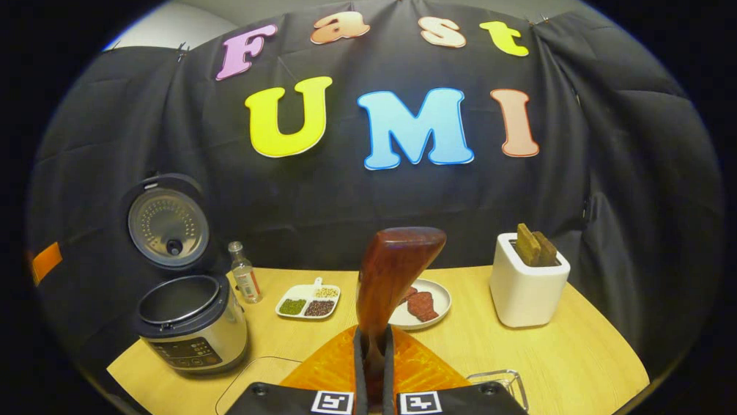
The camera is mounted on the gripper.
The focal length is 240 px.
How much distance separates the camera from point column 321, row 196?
Estimated at 780 millimeters.
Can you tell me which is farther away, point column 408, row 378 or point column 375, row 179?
Point column 375, row 179, it's more distant.
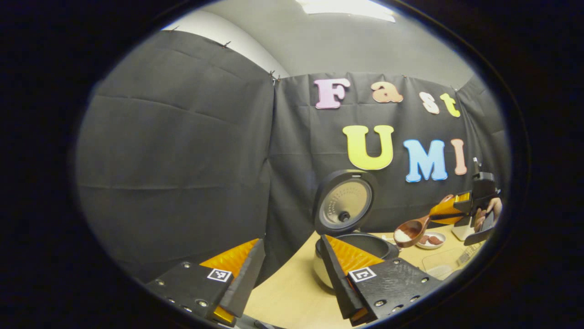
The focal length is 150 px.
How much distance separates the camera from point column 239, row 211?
Estimated at 776 millimeters.
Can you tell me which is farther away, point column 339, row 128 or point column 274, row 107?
Point column 274, row 107, it's more distant.
